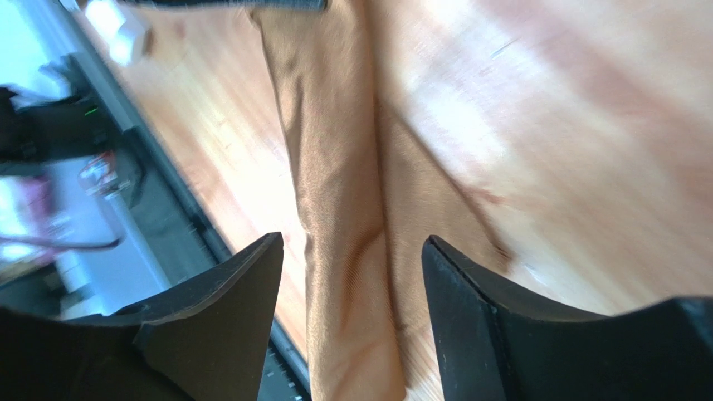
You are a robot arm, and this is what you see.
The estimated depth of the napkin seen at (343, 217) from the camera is 0.189 m.
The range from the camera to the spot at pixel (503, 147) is 0.151 m.
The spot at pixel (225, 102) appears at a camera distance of 0.267 m.
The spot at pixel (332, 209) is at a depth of 0.187 m.
